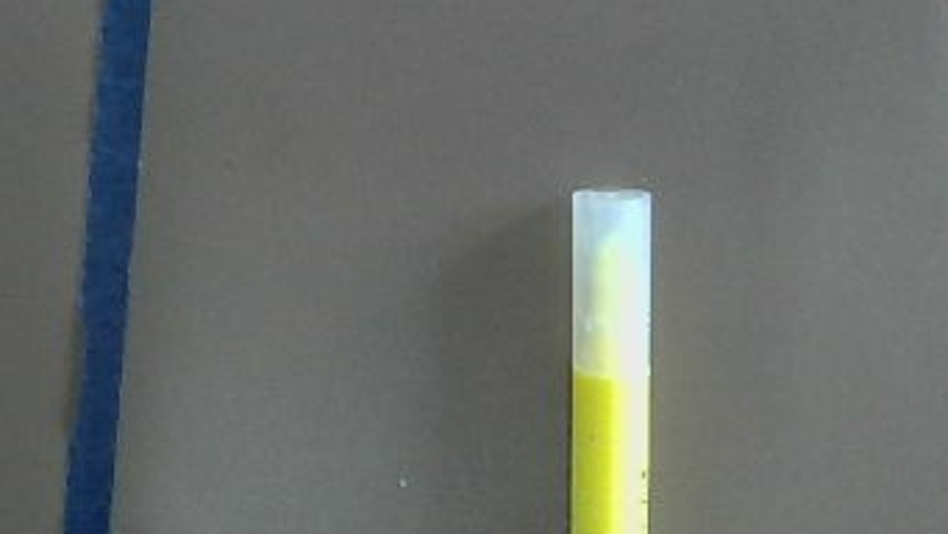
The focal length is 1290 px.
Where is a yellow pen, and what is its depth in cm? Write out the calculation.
Pixel: (610, 221)
Edges: (571, 482), (646, 482)
Size in pixels = 646 - 571 = 75 px
Real size ≈ 1.5 cm
Distance = focal length × real size / size in pixels = 1290 × 1.5 / 75 = 25.8 cm
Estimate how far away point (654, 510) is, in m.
0.268
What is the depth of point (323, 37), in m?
0.259
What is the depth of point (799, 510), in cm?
26.8
